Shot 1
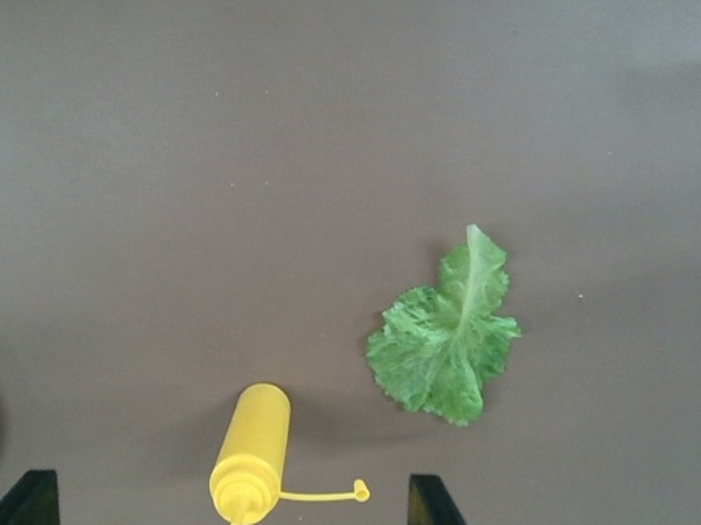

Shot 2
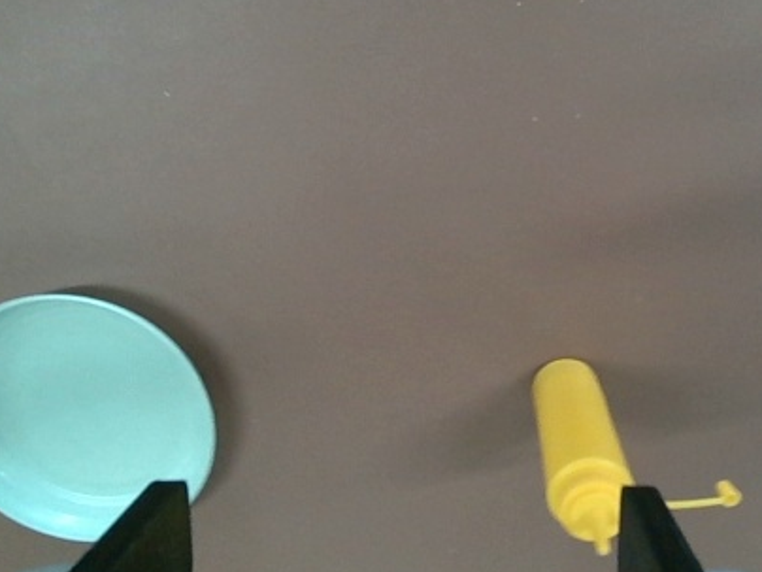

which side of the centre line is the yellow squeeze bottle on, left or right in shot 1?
Left
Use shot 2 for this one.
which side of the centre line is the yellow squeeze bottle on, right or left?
Right
